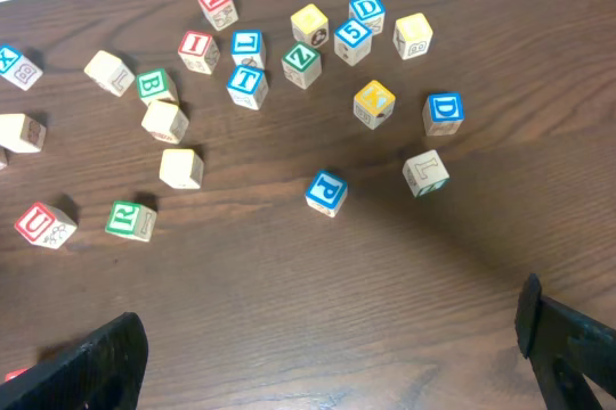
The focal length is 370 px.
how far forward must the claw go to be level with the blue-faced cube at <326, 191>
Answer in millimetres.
239 millimetres
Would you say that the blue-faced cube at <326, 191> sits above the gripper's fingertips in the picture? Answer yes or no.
yes
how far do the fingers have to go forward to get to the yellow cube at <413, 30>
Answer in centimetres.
35.6 centimetres
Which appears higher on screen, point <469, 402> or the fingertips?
the fingertips
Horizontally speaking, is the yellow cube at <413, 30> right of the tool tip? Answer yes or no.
yes
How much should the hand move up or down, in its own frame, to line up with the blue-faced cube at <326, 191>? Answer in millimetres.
59 millimetres down
